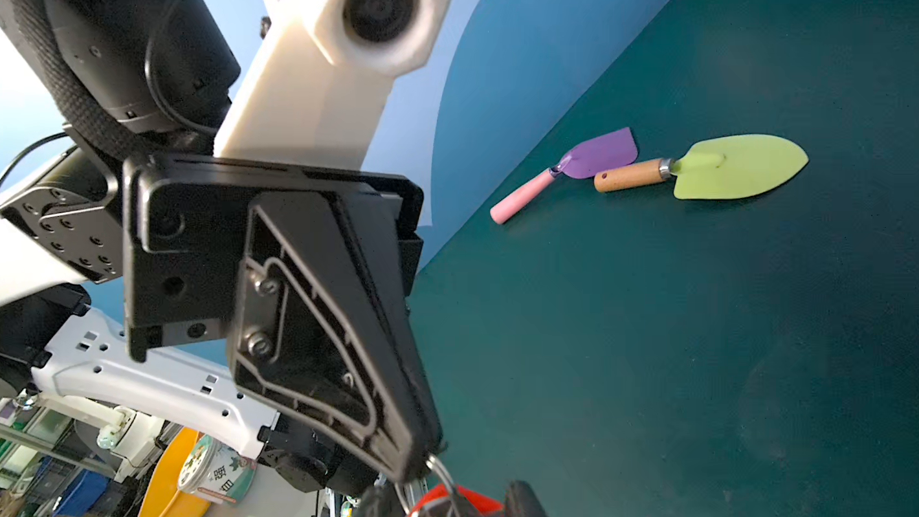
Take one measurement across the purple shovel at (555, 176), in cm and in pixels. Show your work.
Real size ≈ 18.9 cm
Edges: (494, 205), (633, 140)
Size in the image = √((633 − 494)² + (205 − 140)²) = 153 px
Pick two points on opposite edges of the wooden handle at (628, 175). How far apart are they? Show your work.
Real size ≈ 6.7 cm
Edges: (595, 182), (659, 170)
Size in the image = √((659 − 595)² + (182 − 170)²) = 65 px
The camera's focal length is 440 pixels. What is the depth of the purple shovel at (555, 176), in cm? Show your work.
Distance = focal length × real size / size in the image = 440 × 18.9 / 153 = 54.4 cm
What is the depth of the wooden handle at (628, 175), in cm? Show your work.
Distance = focal length × real size / size in the image = 440 × 6.7 / 65 = 45.4 cm
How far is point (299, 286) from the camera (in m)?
0.12
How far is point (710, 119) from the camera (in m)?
0.46
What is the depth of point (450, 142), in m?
0.70
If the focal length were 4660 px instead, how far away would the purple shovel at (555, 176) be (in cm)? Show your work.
Distance = focal length × real size / size in the image = 4660 × 18.9 / 153 = 575.6 cm
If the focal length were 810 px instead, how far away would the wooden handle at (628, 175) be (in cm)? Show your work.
Distance = focal length × real size / size in the image = 810 × 6.7 / 65 = 83.5 cm
